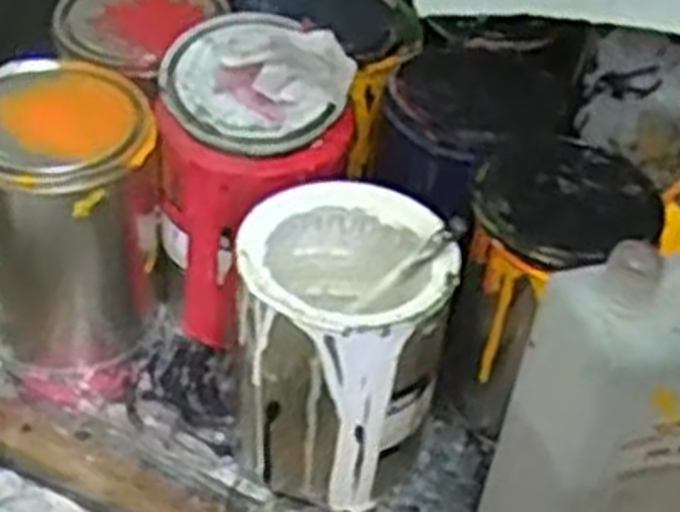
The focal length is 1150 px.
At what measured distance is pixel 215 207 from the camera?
63.0 cm

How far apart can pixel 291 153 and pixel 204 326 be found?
0.132 meters

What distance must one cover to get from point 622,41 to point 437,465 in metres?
0.254

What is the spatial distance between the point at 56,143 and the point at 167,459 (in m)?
0.182

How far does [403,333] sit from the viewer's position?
541 millimetres

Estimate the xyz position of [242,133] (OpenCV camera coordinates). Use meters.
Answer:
(-0.052, -0.066, 0.625)

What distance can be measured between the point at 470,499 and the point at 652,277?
0.741 ft

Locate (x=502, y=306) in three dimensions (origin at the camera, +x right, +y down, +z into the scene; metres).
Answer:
(0.085, 0.026, 0.602)

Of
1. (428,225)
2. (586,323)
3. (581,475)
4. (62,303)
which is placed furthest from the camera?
(62,303)

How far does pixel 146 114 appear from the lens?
632 mm

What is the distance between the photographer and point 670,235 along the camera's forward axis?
607 mm

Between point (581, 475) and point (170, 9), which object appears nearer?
point (581, 475)

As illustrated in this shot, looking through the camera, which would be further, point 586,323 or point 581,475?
point 581,475

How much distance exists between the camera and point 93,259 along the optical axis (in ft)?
2.105

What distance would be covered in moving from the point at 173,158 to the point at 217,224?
0.043 m

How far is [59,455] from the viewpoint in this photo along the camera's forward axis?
2.107 feet

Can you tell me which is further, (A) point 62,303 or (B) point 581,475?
(A) point 62,303

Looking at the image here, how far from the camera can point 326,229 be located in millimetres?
625

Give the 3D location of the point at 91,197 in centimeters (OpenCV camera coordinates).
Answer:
(-12.8, -3.0, 59.8)

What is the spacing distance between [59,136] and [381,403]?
0.729 feet

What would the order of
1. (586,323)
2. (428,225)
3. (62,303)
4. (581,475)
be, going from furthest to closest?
(62,303), (428,225), (581,475), (586,323)

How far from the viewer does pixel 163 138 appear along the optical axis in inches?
24.71

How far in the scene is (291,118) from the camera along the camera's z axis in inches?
24.92
